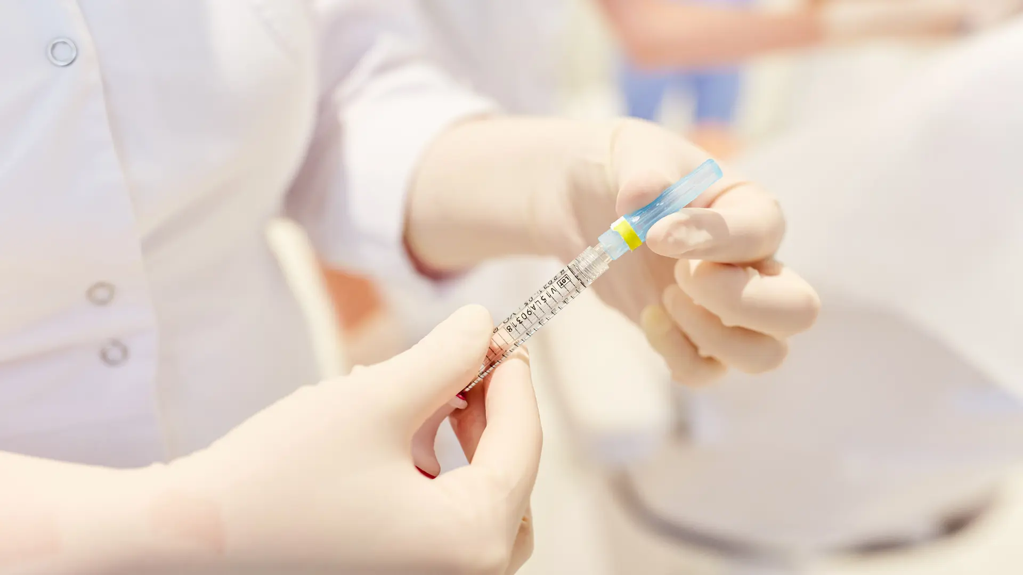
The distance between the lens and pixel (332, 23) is 47.8 centimeters.
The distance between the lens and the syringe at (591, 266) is 34.5 centimeters.
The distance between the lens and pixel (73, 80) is 32.3 centimeters.
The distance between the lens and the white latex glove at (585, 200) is 37.9 centimeters.
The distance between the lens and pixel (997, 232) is 47.8 centimeters.
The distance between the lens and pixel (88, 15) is 33.4 centimeters.
